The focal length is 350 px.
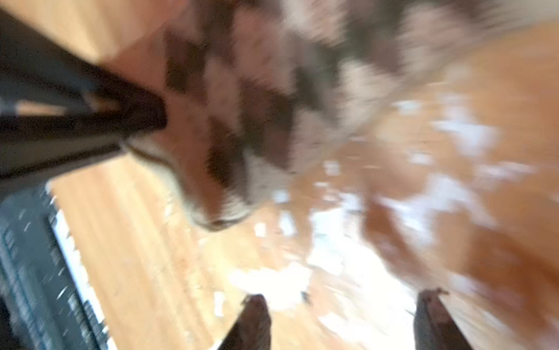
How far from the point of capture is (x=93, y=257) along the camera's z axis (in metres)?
0.226

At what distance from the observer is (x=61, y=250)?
0.820ft

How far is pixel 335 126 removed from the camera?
0.126 meters

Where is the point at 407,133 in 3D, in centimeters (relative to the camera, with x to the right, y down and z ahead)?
(4.4, -1.3, 11.5)

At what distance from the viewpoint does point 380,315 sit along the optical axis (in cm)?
13.2

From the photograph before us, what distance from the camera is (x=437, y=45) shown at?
0.100 meters

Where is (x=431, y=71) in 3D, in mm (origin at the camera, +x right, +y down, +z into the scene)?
(50, -31, 106)

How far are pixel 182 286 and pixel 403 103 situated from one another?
133 mm

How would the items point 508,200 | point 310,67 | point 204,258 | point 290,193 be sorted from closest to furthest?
1. point 508,200
2. point 310,67
3. point 290,193
4. point 204,258

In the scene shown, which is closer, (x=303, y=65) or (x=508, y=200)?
(x=508, y=200)

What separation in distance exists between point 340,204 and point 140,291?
4.89 inches

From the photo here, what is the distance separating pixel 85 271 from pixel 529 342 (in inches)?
8.70

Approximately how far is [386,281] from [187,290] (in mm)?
99

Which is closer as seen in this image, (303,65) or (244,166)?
(303,65)

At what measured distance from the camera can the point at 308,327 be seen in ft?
0.496

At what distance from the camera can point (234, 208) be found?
0.515 feet

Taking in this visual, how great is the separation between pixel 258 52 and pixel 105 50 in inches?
4.12

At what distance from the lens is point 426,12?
0.322 ft

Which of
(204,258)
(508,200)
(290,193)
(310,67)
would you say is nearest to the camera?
(508,200)

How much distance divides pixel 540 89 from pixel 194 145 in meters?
0.132

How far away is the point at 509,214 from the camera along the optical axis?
101mm

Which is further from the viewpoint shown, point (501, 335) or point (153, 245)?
point (153, 245)

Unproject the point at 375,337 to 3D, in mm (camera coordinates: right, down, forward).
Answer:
(36, 54, 135)
